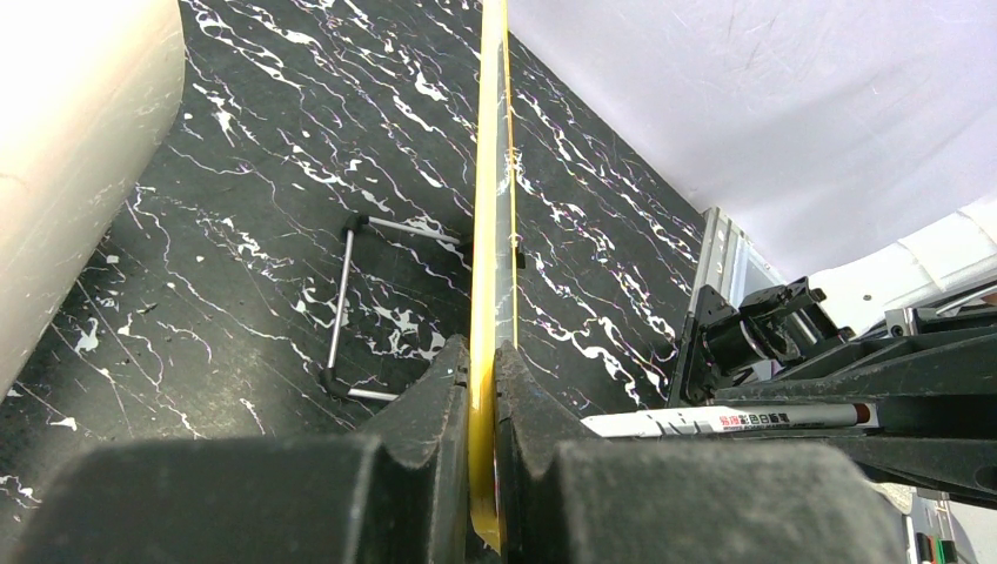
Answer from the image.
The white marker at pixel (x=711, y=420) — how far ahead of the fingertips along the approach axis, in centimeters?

0.5 cm

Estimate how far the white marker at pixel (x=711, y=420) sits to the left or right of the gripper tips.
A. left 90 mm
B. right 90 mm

B

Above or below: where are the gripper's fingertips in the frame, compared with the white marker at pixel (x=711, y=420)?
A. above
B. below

A

